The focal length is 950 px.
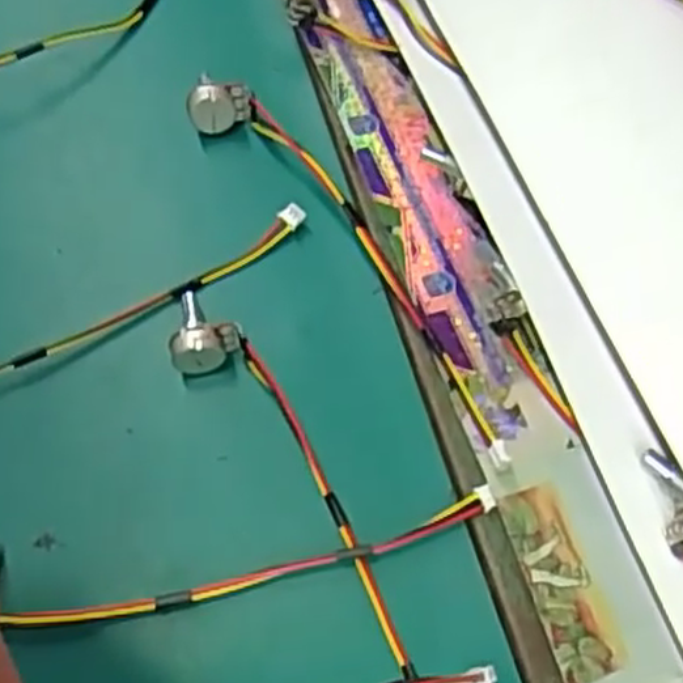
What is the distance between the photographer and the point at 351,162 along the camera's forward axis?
32.7 centimetres

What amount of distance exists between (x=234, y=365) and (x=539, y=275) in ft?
0.327

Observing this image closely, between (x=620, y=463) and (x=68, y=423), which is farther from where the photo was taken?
(x=68, y=423)

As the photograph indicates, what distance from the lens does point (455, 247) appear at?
313 millimetres

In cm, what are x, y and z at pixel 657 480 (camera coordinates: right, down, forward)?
(8.9, 3.9, 26.6)

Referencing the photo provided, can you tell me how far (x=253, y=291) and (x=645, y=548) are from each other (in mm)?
147

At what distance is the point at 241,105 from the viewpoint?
338 millimetres

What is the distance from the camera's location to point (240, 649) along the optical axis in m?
0.275

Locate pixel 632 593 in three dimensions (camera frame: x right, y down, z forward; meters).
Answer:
(0.084, 0.072, 0.274)

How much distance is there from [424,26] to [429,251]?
86 millimetres

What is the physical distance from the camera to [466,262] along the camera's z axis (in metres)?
0.311

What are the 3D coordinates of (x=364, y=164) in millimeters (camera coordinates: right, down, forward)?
(8, -61, 325)

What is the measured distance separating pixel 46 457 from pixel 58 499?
0.55 inches

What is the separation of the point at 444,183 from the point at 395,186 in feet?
0.057

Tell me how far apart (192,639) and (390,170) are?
158mm

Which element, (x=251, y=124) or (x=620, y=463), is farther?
(x=251, y=124)

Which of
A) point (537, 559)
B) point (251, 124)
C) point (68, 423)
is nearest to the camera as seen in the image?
point (537, 559)

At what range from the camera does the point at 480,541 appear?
11.14 inches

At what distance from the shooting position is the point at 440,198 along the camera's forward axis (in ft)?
1.066

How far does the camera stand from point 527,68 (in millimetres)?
330

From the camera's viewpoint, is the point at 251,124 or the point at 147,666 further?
the point at 251,124

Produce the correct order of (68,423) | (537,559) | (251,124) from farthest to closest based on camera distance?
(251,124)
(68,423)
(537,559)

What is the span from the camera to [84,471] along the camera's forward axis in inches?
11.71
